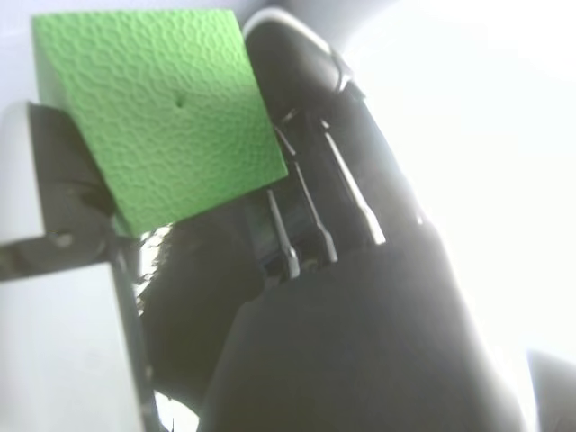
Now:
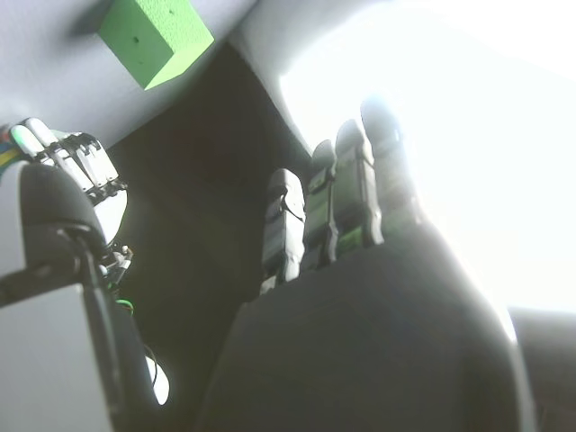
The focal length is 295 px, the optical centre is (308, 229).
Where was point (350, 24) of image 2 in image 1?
out of view
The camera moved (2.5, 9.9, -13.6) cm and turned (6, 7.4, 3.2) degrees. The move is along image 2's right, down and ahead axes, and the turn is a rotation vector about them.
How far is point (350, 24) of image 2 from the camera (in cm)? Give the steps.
Same point in image 1: out of view, so can't triangulate
Depth ≈ 43.6 cm
